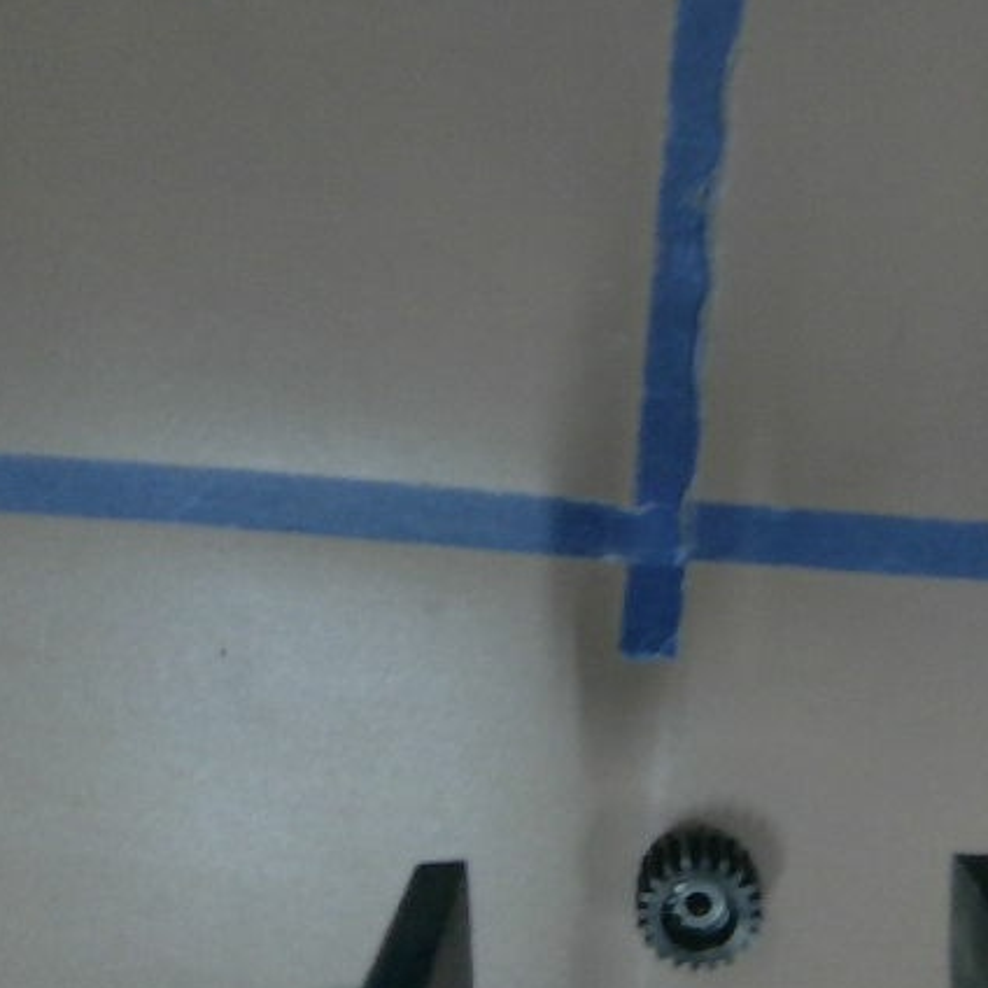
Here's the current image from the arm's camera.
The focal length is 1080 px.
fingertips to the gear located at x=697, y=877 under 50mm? yes
